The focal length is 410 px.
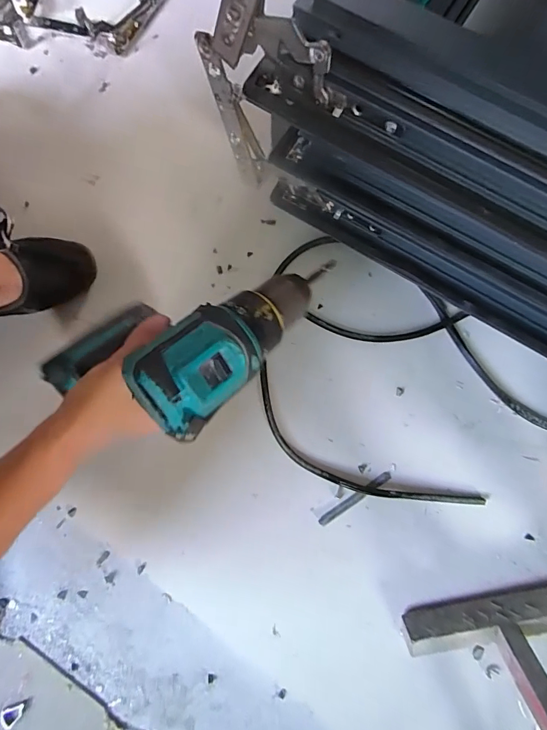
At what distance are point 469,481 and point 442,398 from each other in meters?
0.097

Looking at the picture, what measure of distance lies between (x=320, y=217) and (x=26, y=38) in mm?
540

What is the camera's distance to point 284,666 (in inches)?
17.03

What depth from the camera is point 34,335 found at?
0.507 m

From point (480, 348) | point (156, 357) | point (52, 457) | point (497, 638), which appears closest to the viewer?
point (156, 357)

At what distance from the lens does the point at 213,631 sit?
44.1cm

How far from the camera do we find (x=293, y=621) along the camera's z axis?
1.441 feet

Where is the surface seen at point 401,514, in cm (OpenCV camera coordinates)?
(14.1, 16.5, 45.6)

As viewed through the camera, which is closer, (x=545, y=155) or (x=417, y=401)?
(x=545, y=155)

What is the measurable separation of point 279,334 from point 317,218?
18.9 centimetres

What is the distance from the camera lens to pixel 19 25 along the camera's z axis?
1.920ft

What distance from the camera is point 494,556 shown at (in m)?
0.449

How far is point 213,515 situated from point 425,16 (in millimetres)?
455

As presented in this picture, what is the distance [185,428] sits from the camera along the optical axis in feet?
0.805

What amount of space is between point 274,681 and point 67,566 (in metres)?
0.254

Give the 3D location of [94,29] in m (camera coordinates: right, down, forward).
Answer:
(-0.254, -0.477, 0.586)

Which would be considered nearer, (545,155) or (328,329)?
(545,155)

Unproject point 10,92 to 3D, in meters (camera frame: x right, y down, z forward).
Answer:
(-0.369, -0.381, 0.577)

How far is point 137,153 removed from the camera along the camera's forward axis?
560mm

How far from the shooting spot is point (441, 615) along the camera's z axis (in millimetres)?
425

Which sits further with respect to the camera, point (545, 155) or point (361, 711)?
point (361, 711)

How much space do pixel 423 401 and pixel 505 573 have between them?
0.658ft

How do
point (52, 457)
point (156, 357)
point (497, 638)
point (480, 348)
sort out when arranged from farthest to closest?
point (480, 348), point (497, 638), point (52, 457), point (156, 357)
